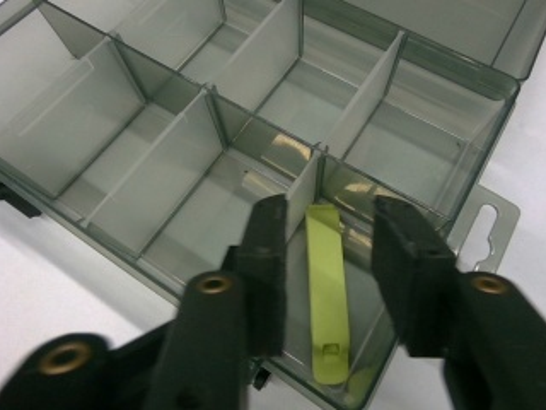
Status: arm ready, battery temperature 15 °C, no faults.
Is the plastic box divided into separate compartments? Yes, the box has dividers that split it into compartments.
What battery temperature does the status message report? The battery temperature is reported as 15 °C.
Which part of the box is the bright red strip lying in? The strip in the box is yellow-green, not red, and it lies in a compartment between the gripper fingers.
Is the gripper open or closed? It is open.
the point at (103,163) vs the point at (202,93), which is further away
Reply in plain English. In this photo, of the point at (103,163) and the point at (202,93), the more distant one is the point at (103,163).
